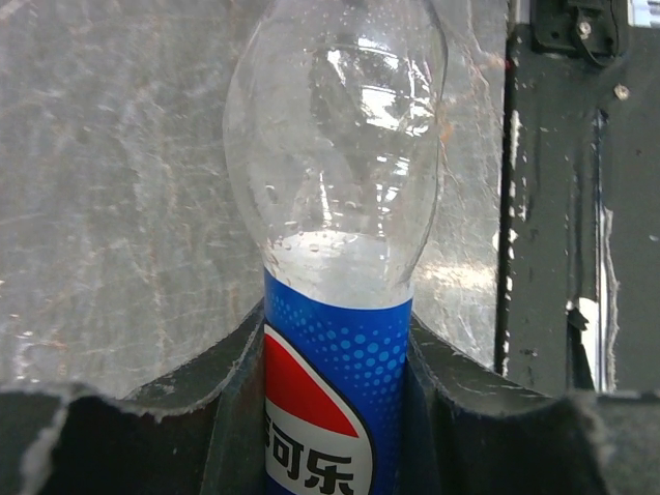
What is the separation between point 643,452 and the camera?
0.102ft

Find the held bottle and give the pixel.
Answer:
[333,154]

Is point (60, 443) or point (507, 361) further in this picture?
point (507, 361)

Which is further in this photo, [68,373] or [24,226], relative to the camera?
[24,226]

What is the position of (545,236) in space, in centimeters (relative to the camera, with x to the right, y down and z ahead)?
(14.6, -0.7, 29.8)

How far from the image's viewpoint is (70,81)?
337 millimetres

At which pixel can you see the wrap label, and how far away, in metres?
(337, 414), 0.096 metres

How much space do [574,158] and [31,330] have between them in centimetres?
38.4

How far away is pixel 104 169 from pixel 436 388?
31.2cm

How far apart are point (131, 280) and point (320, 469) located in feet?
0.786

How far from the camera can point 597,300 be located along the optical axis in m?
0.286

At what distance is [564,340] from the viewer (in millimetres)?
281

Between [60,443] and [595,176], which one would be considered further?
[595,176]

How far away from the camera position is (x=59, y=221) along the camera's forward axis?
31.0 centimetres

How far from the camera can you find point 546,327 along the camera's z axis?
0.931 feet

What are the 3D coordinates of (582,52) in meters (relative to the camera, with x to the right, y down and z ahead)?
(0.188, -0.145, 0.326)

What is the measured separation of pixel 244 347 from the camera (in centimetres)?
9.8

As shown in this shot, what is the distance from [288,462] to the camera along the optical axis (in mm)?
102

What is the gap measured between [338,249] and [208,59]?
0.304 m
